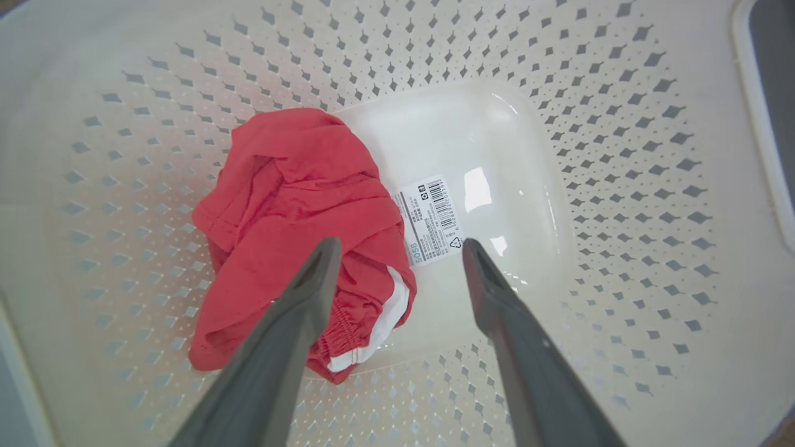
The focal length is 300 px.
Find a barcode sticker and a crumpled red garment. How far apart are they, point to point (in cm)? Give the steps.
Barcode sticker: pixel (428, 220), depth: about 25.9 cm
Crumpled red garment: pixel (292, 205), depth: about 17.6 cm
Difference across the image: about 8.7 cm
Depth difference = 25.9 - 17.6 = 8.3 cm
Distance = sqrt(difference across the image^2 + depth difference^2) = sqrt(8.7^2 + 8.3^2) = 12.0 cm
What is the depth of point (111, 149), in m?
0.141
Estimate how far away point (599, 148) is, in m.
0.190
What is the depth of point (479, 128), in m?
0.254
